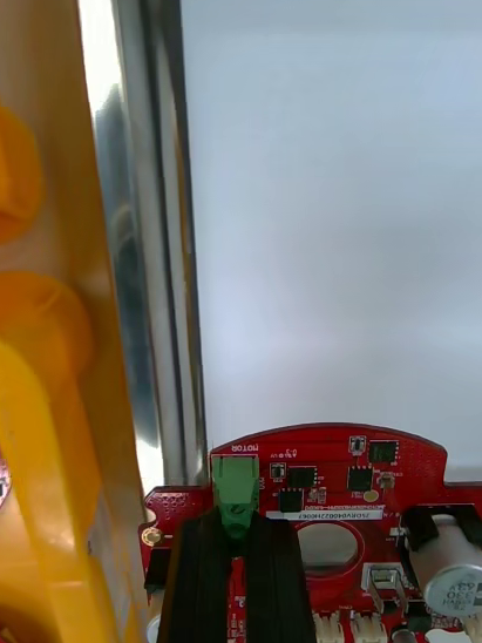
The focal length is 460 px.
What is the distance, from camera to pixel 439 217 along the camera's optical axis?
6.76 inches

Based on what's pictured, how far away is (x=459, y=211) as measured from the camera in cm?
17.1

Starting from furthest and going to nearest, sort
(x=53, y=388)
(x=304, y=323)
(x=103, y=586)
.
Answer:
(x=304, y=323)
(x=103, y=586)
(x=53, y=388)

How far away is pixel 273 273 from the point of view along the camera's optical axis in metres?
0.178

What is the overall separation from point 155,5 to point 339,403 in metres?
0.161

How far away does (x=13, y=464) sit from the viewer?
0.424ft

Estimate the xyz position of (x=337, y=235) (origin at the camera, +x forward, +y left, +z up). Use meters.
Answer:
(0.173, -0.036, 0.032)

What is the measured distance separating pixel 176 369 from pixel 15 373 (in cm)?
7.0

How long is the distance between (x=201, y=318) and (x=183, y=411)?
4.0cm

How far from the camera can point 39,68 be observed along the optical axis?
152 mm

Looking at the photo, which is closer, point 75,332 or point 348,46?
point 348,46

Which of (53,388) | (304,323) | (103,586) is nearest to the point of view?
(53,388)

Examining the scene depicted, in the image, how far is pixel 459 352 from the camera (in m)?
0.193

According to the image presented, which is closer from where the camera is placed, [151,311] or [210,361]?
[151,311]

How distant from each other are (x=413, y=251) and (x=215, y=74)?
9.6cm

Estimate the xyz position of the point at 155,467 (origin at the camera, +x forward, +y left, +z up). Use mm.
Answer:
(180, 33, -57)

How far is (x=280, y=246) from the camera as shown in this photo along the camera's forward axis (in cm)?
17.4

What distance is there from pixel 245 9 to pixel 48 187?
0.296ft

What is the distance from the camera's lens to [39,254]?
0.174 metres

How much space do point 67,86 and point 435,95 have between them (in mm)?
126

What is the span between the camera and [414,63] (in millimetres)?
152

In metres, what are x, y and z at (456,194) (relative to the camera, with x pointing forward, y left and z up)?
(0.169, -0.080, 0.047)

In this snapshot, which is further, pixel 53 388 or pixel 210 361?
pixel 210 361
